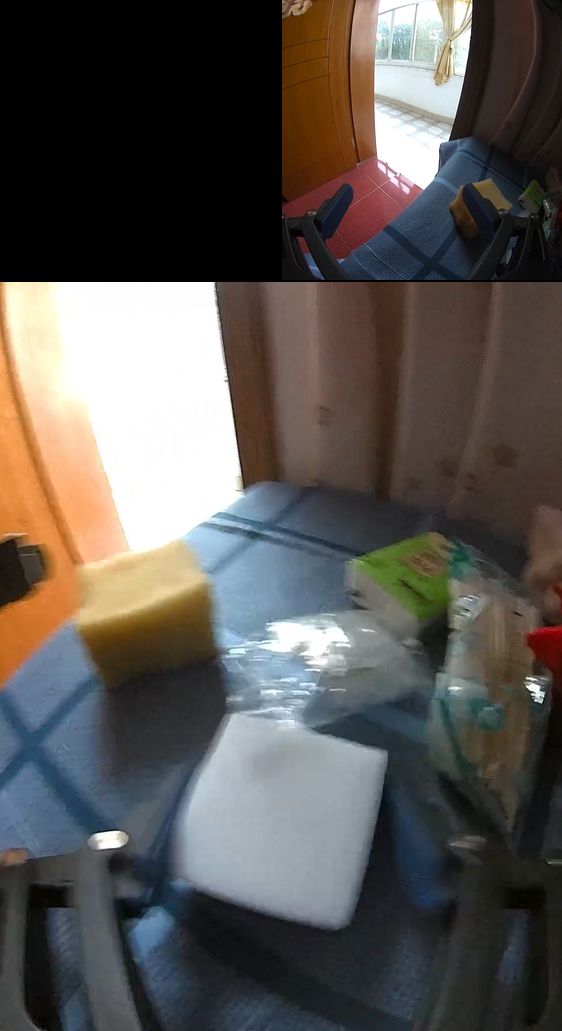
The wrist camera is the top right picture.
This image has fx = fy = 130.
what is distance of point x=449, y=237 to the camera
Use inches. 4.7 in
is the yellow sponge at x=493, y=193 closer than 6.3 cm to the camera no
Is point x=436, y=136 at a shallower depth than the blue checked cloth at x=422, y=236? no
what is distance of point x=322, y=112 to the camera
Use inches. 24.9 in
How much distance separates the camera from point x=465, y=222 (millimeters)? 119 mm
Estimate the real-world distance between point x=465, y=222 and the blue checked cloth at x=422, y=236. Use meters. 0.050 m
